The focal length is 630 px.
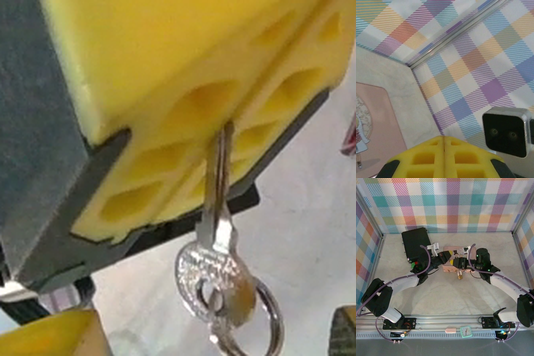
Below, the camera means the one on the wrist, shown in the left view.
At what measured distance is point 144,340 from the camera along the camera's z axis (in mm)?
572

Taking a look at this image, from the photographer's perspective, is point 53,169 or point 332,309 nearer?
point 53,169

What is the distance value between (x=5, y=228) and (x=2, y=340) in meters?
0.018

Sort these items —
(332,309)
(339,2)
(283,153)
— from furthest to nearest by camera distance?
(283,153) > (332,309) > (339,2)

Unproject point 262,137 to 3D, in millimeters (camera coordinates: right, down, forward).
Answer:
(15, -7, 107)

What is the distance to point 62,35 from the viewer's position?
7.4cm

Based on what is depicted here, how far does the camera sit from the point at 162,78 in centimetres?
7.1

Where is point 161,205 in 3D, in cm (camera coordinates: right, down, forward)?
(-0.3, 0.4, 10.7)

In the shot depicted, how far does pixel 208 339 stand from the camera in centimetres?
49.4

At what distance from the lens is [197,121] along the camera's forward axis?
0.084m

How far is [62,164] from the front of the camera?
0.263 feet

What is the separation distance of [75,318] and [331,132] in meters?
0.391

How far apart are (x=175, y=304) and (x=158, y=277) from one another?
0.160 ft

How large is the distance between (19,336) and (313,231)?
0.368 m

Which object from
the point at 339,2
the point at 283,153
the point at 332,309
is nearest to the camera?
the point at 339,2

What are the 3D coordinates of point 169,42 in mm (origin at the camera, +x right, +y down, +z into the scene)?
(-1, -16, 71)

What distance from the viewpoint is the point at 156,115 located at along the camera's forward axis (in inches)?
2.98

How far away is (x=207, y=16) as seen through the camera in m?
0.070

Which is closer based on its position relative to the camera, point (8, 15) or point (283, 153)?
point (8, 15)

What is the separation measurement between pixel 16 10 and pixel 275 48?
3.4 cm

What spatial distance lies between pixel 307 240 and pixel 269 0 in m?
0.383

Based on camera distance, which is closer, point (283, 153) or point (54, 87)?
point (54, 87)

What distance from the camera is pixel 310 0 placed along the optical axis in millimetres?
71
